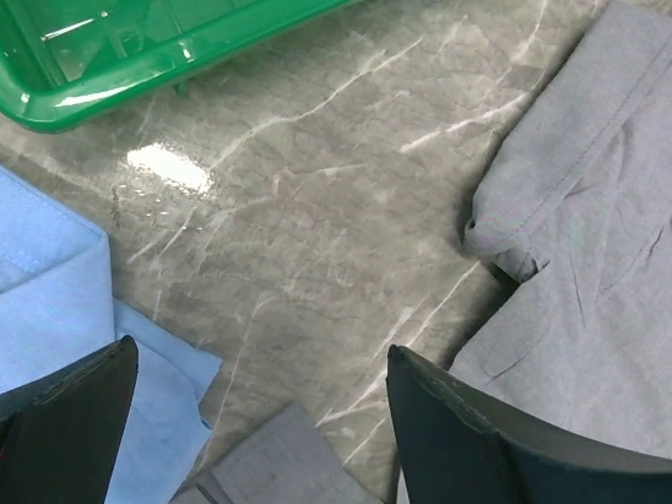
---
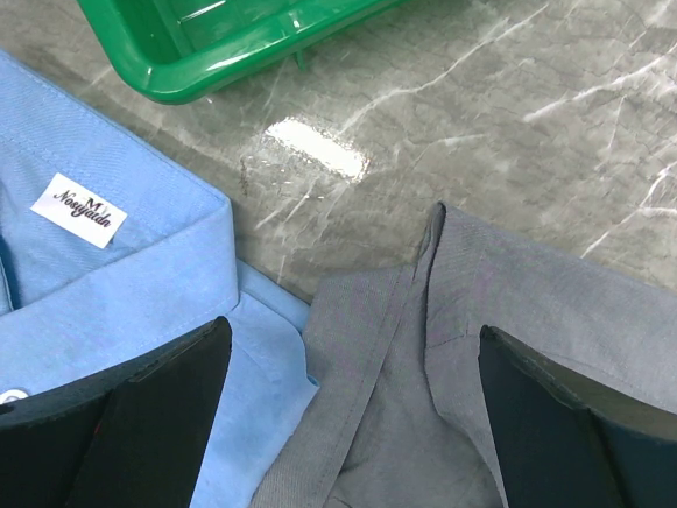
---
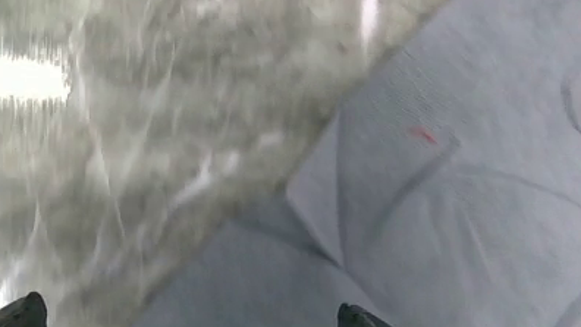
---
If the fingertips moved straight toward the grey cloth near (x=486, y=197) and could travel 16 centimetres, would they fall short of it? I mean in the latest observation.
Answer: No.
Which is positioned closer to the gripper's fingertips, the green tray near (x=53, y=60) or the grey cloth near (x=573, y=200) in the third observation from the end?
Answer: green tray
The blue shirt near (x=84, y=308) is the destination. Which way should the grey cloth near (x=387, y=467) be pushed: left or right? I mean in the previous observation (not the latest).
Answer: left
